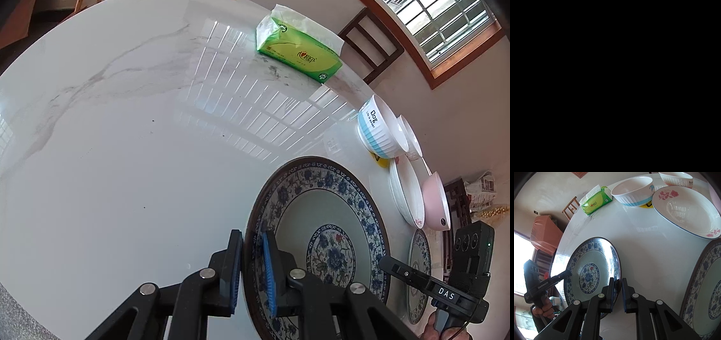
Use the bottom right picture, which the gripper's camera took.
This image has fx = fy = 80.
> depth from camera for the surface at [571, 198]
95.3 centimeters
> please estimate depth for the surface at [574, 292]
19.1 centimeters
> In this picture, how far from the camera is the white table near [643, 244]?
14.0 centimeters
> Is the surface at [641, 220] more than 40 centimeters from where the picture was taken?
No
